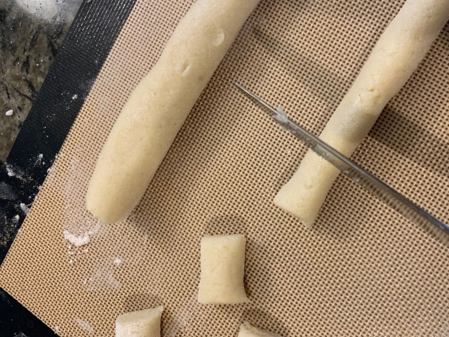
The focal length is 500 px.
Are the camera and the cut dough piece at pixel (222, 270) less than 300 millimetres apart? Reply YES or NO. Answer: YES.
please estimate depth for the spot at (363, 156)
Roughly is fine. Answer: Roughly 209 millimetres.
How far is the cut dough piece at pixel (222, 270) from the spot at (396, 157)? Roughly is fine. Answer: Roughly 85 millimetres.
Estimate depth: the spot at (396, 157). Roughly is fine. Answer: Roughly 207 millimetres.
Not the pixel distance, the real one: how far is the spot at (109, 262) from the spot at (363, 156)? Roughly is fine. Answer: Roughly 120 millimetres.
Find the distance between the spot at (109, 262) and the camera. Roughly is fine. Answer: Roughly 222 millimetres.
